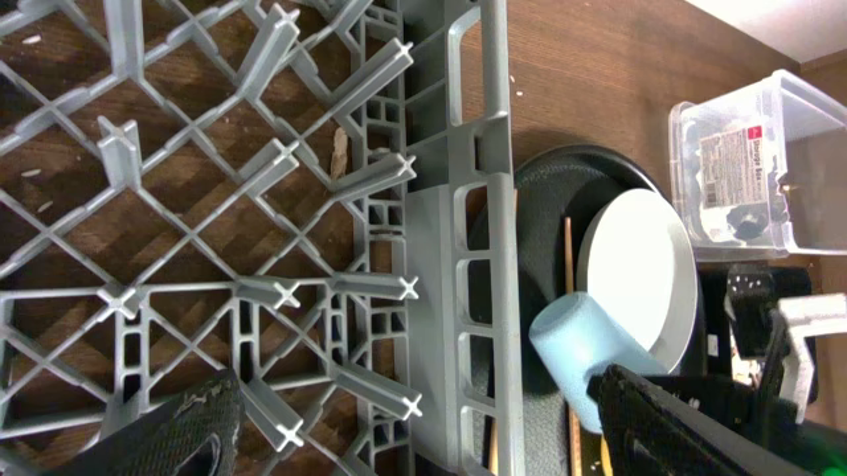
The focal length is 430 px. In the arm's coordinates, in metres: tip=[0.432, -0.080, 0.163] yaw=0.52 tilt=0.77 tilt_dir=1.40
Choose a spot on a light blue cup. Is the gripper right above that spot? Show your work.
Light blue cup: pixel (580, 341)
Going straight down, the gripper lands at: (263, 328)
Error right in the picture ≈ 0.211 m
Error up in the picture ≈ -0.015 m
Picture right, in the arm's axes = (cos(yaw), sin(yaw)) = (cos(0.52), sin(0.52)) = (0.868, 0.497)
Picture up, in the arm's axes = (-sin(yaw), cos(yaw)) = (-0.497, 0.868)
Move = error right × picture right + error up × picture up = 0.211 × (0.868, 0.497) + (-0.015) × (-0.497, 0.868) = (0.191, 0.092) m
Goal = tip + move = (0.432, -0.080) + (0.191, 0.092) = (0.623, 0.012) m
Length of the move = √(0.191² + 0.092²) = 0.212 m
Lined up (within 0.02 m)? 0.212 ≥ 0.02, so no
